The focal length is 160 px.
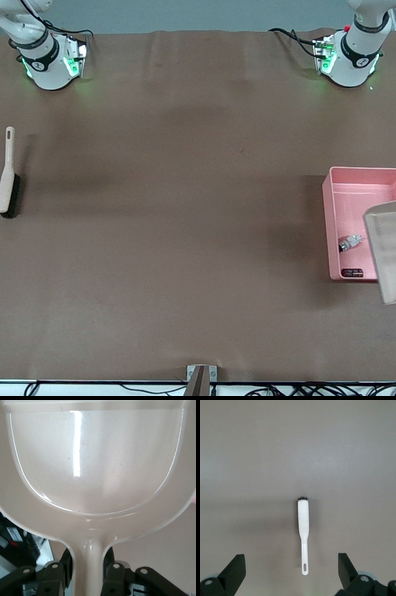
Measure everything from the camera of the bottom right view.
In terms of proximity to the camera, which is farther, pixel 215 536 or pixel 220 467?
pixel 215 536

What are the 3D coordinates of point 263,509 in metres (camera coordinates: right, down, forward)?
(-0.138, 0.045, 0.632)

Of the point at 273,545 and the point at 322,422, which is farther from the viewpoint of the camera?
the point at 273,545

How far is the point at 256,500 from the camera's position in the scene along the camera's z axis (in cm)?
62.7

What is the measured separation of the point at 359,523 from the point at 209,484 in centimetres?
61.4

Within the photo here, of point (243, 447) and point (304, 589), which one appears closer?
point (243, 447)

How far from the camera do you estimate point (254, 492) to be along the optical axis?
623 mm

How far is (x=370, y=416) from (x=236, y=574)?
64.7cm

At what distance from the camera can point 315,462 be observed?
1.961ft

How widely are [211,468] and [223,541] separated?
0.973ft

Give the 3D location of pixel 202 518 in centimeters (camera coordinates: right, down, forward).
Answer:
(-38.8, 8.4, 64.6)

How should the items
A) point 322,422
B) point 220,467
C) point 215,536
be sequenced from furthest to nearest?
point 215,536 > point 220,467 > point 322,422

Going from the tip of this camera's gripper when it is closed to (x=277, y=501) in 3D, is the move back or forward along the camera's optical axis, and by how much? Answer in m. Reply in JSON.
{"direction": "forward", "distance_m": 0.461}

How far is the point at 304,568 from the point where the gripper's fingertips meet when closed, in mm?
480

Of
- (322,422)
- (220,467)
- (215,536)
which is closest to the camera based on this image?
(322,422)

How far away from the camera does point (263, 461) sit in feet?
1.981

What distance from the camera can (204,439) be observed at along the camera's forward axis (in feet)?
1.969

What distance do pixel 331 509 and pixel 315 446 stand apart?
25.0 centimetres

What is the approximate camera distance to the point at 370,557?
644 millimetres

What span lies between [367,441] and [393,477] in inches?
6.74

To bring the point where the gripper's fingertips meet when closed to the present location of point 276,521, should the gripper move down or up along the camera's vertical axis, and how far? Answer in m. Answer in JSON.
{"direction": "down", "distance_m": 0.032}

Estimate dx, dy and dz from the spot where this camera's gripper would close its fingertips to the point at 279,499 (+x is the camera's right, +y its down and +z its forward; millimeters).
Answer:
(-65, -55, 460)

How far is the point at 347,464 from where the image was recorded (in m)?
0.594

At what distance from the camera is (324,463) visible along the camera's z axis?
597 mm

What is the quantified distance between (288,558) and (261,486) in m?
0.316

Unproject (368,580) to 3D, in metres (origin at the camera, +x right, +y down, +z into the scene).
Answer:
(0.045, 0.053, 0.099)

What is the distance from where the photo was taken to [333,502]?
617 mm
